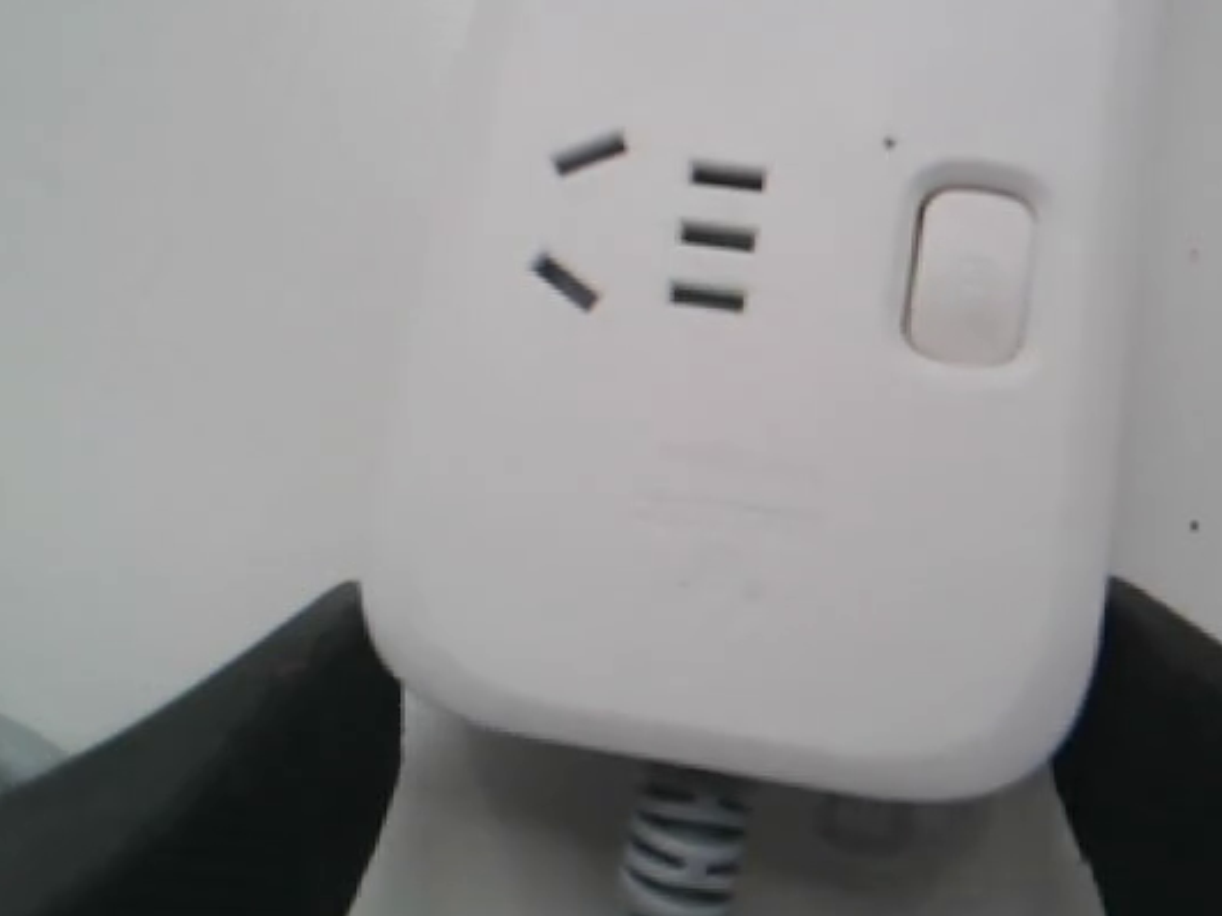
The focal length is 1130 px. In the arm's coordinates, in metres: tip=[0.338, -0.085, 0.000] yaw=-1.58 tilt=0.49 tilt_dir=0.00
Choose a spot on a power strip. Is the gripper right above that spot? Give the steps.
Power strip: at (749, 477)
Going straight down, the gripper lands at: (737, 706)
Gap right in the picture: about 0.002 m
Gap up in the picture: about 0.022 m
Picture right, in the arm's axes = (cos(yaw), sin(yaw)) = (cos(-1.58), sin(-1.58)) = (-0.009, -1.000)
Picture up, in the arm's axes = (-sin(yaw), cos(yaw)) = (1.000, -0.009)
Move = gap right * picture right + gap up * picture up = 0.002 * (-0.009, -1.000) + 0.022 * (1.000, -0.009) = (0.022, -0.002) m
New position = tip + move = (0.338, -0.085) + (0.022, -0.002) = (0.360, -0.087) m
Distance to move = sqrt(0.022^2 + (-0.002)^2) = 0.022 m
Lined up (within 0.02 m)? 0.022 >= 0.02, so no
